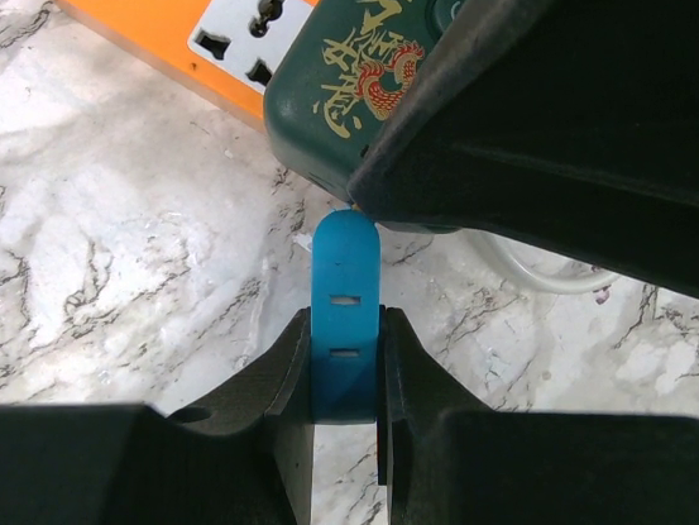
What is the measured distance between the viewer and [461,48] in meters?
0.06

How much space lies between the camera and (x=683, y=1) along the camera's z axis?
0.152ft

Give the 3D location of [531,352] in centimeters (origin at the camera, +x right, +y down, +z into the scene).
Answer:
(7.8, 3.9, 20.9)

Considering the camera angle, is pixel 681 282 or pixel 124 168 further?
pixel 124 168

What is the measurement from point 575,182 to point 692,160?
0.02m

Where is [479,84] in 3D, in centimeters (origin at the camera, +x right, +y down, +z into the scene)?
(1.7, -2.4, 6.4)

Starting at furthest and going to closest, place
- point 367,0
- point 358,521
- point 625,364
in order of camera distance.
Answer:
1. point 625,364
2. point 367,0
3. point 358,521

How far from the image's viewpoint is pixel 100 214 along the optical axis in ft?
0.61

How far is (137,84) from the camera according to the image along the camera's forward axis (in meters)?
0.19

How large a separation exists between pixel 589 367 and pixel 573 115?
0.18 metres

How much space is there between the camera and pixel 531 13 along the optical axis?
50mm

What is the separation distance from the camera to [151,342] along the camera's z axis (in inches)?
7.39

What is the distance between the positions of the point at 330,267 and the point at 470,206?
0.124 ft

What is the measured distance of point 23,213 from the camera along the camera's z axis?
0.18m

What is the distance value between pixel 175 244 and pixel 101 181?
0.04 metres

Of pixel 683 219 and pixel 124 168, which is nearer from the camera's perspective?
pixel 683 219

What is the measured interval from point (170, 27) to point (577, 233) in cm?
14.0

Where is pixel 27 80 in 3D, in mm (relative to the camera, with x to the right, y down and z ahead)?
(-117, -66, 184)

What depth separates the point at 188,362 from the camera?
0.621 feet

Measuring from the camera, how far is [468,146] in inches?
3.07

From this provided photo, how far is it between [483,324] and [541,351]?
0.03 metres

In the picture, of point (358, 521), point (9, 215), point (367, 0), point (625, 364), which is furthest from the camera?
point (625, 364)

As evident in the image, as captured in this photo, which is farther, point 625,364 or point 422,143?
point 625,364
